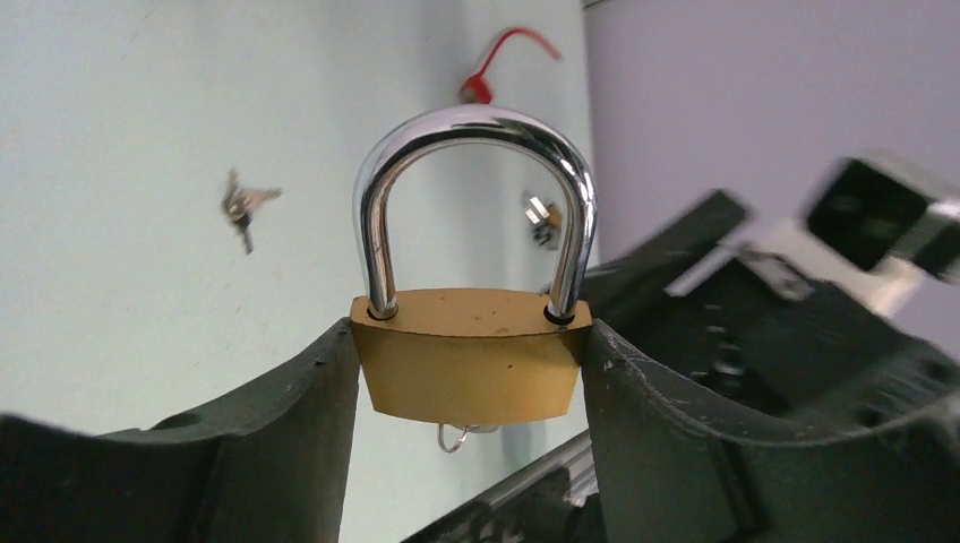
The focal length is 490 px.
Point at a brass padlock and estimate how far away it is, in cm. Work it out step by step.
Position in the image: (468, 351)
Endpoints: (363, 261), (585, 270)
Size in pixels = sqrt((585 - 363)^2 + (270 - 261)^2) = 222 px
True size ≈ 5.4 cm
Depth = focal length * true size / size in pixels = 490 * 5.4 / 222 = 11.9 cm
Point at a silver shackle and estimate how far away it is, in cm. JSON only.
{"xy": [474, 123], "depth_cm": 9.6}
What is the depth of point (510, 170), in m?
0.601
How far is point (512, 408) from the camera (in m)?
0.131
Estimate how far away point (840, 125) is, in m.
0.632
